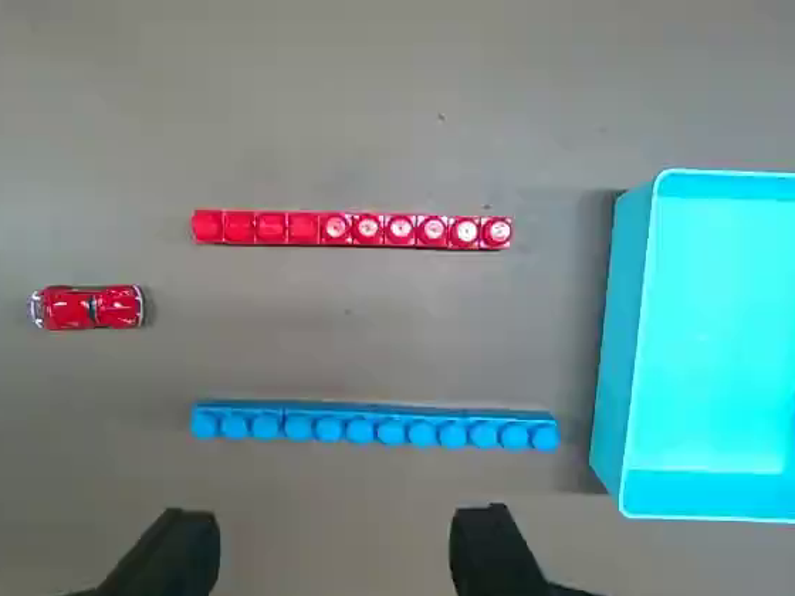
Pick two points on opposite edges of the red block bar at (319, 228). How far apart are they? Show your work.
Physical size ≈ 30.6 cm
Edges: (192, 226), (511, 233)
Apparent size = √((511 − 192)² + (233 − 226)²) = 319 px
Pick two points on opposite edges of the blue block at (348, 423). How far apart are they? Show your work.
Physical size ≈ 37.4 cm
Edges: (192, 417), (558, 432)
Apparent size = √((558 − 192)² + (432 − 417)²) = 366 px
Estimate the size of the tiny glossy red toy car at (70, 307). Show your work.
Physical size ≈ 12.4 cm
Edges: (29, 307), (144, 307)
Apparent size = 144 − 29 = 115 px
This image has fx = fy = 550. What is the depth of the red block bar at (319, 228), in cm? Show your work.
Depth = focal length × physical size / apparent size = 550 × 30.6 / 319 = 52.8 cm
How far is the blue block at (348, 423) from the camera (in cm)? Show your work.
Depth = focal length × physical size / apparent size = 550 × 37.4 / 366 = 56.2 cm
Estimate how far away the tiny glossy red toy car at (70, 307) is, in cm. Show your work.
Depth = focal length × physical size / apparent size = 550 × 12.4 / 115 = 59.3 cm
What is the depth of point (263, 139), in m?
0.557
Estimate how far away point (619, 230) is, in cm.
54.7
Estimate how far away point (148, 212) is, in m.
0.569
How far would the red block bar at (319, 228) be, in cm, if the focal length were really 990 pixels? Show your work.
Depth = focal length × physical size / apparent size = 990 × 30.6 / 319 = 95.0 cm
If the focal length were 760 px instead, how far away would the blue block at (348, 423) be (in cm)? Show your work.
Depth = focal length × physical size / apparent size = 760 × 37.4 / 366 = 77.7 cm
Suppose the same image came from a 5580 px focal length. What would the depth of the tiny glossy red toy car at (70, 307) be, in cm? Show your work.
Depth = focal length × physical size / apparent size = 5580 × 12.4 / 115 = 601.7 cm
